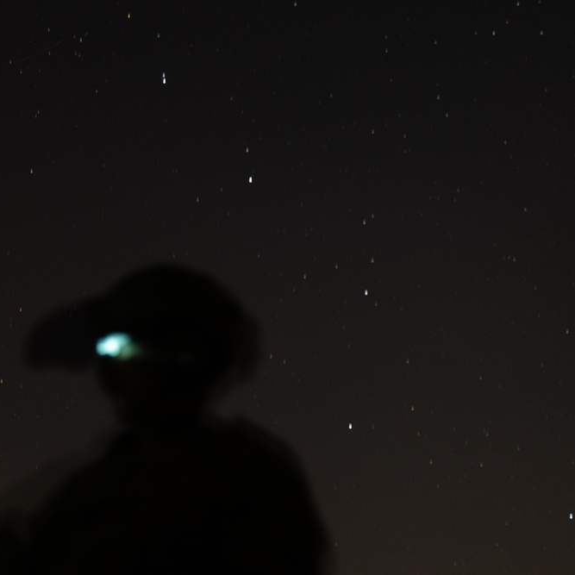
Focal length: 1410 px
### Tell me how far into the scene the helmet sits, measured from the camera. Answer in meters.
about 2.30 m

### Actual length of the helmet, please. Answer in meters.
about 0.37 m

